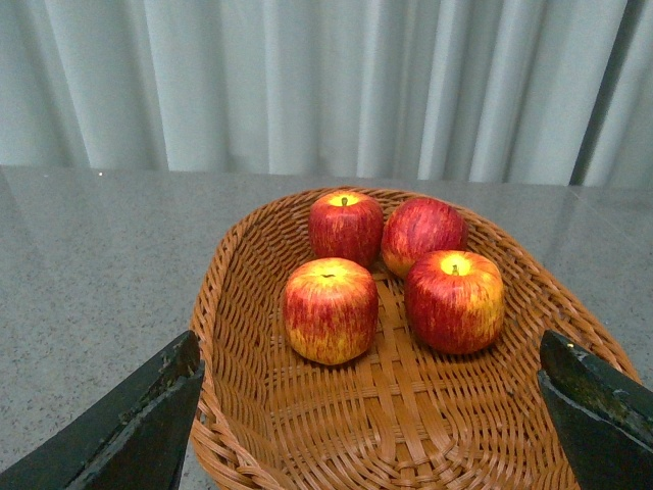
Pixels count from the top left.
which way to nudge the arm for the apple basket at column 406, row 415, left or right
right
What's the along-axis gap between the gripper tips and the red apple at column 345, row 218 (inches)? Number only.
9.0
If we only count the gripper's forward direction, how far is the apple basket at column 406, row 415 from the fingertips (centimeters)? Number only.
8.6
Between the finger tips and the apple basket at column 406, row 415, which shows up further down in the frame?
The apple basket at column 406, row 415.
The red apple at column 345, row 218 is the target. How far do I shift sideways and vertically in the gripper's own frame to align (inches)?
right 0.3, then down 3.0
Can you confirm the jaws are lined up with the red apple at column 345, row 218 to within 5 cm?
No.
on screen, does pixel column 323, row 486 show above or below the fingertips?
Below.
